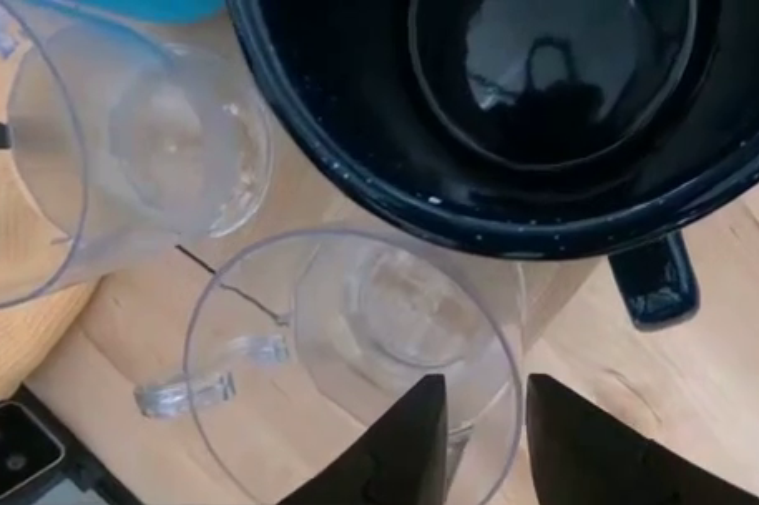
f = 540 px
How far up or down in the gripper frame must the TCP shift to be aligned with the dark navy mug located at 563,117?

Up by 0.051 m

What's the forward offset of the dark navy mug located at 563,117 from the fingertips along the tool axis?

0.081 m

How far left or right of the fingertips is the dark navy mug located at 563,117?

Right by 0.027 m

